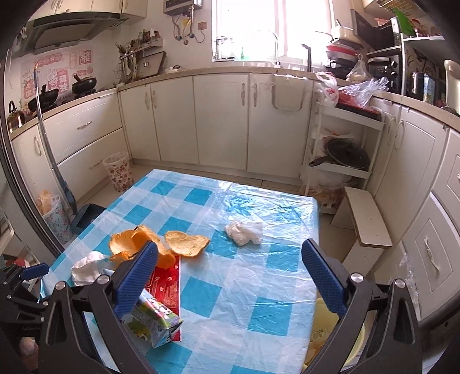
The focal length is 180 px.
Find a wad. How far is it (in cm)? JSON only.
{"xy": [244, 231], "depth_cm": 31.8}
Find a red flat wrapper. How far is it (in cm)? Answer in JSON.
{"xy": [166, 282], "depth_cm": 24.2}
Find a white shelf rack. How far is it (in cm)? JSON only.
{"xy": [346, 169], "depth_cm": 74.8}
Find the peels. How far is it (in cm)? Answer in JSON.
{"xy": [184, 243], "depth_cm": 30.4}
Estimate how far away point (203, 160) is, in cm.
128.2
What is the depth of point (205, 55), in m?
1.25
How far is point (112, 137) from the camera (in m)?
1.20
